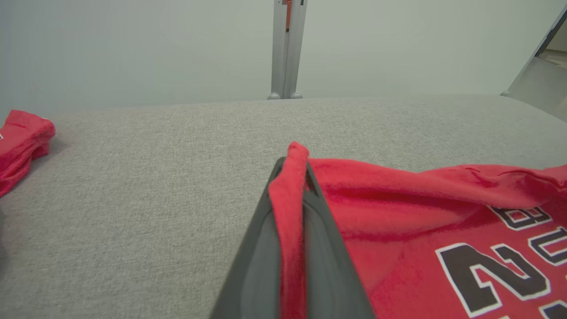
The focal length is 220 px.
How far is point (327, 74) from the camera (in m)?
0.64
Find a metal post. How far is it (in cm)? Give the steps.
Location: (287, 48)
Opposite edges: (272, 48), (301, 50)
Span in pixels = √((301 - 272)² + (50 - 48)²) = 29 px
Real span ≈ 7.8 cm
Distance = focal length · real span / span in pixels = 220 · 7.8 / 29 = 59.2 cm
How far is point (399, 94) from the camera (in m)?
0.75
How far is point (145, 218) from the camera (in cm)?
16.0
